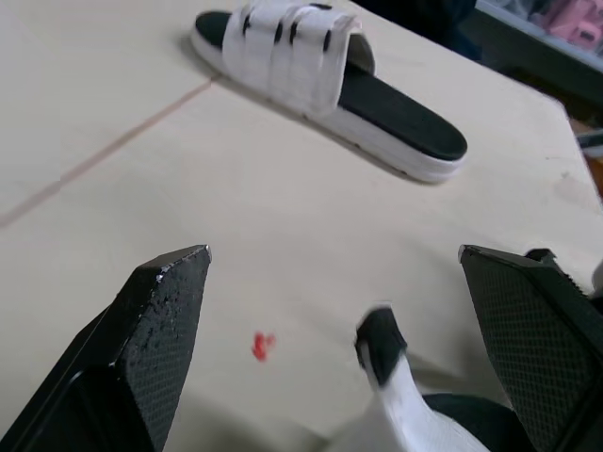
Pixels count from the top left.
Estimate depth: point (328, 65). 0.272 m.
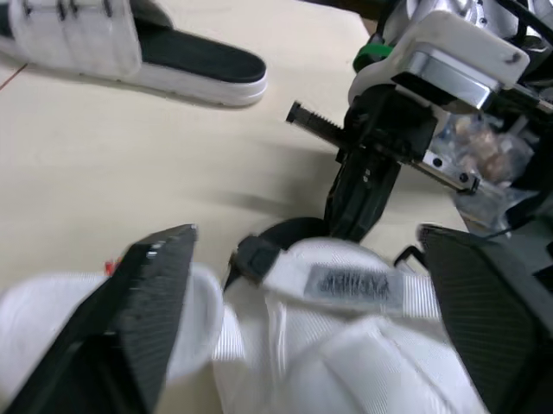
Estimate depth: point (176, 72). 0.300 m.
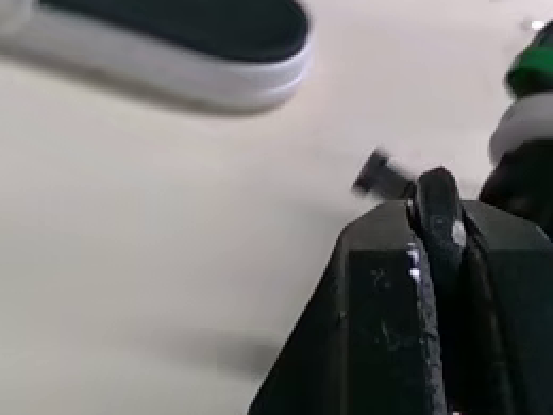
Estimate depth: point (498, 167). 0.250 m.
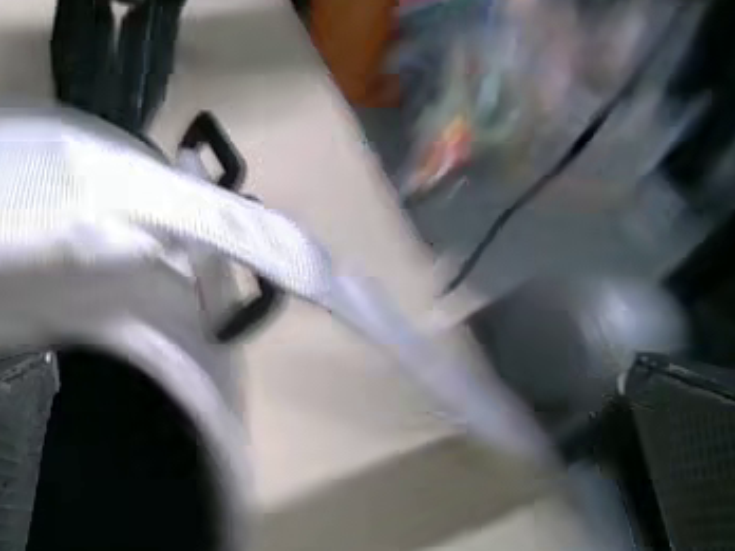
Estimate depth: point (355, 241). 0.259 m.
